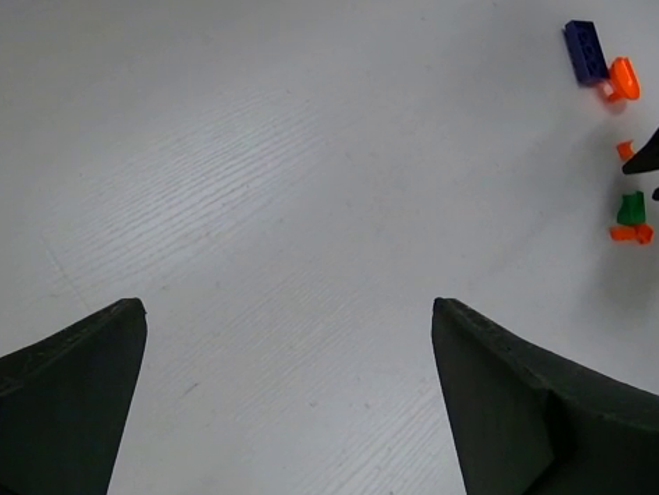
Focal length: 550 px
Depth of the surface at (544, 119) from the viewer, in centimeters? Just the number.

51.9

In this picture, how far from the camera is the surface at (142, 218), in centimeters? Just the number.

34.5

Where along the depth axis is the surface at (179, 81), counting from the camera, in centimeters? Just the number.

37.6

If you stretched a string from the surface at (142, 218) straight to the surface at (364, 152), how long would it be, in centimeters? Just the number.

17.6

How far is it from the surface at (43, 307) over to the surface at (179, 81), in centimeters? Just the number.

17.6

